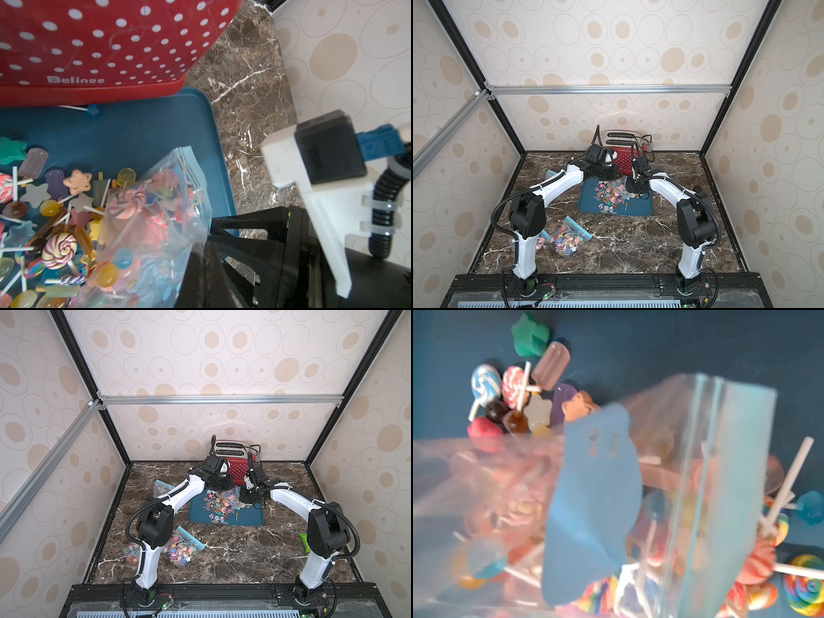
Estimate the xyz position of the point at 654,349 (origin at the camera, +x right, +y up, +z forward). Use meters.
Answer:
(0.021, 0.059, 0.182)

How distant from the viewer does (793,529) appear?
144 millimetres

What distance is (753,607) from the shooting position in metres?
0.142

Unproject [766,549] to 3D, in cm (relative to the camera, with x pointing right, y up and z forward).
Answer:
(6.8, -3.7, 13.4)

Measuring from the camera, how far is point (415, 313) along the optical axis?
0.893 feet

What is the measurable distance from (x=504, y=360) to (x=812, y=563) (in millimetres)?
220

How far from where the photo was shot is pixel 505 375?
22.4 centimetres

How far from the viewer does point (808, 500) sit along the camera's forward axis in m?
0.140

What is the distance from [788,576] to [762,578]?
18 millimetres

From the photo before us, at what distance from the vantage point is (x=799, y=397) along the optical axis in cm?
14.6

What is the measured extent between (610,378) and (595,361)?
1.4 centimetres

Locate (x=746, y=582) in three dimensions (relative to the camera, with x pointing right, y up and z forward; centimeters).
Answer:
(6.0, -5.2, 13.6)

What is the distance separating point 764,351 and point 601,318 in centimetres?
9.6

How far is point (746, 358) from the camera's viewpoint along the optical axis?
15.9 centimetres

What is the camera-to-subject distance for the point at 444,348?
0.259m

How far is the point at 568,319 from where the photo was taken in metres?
0.209
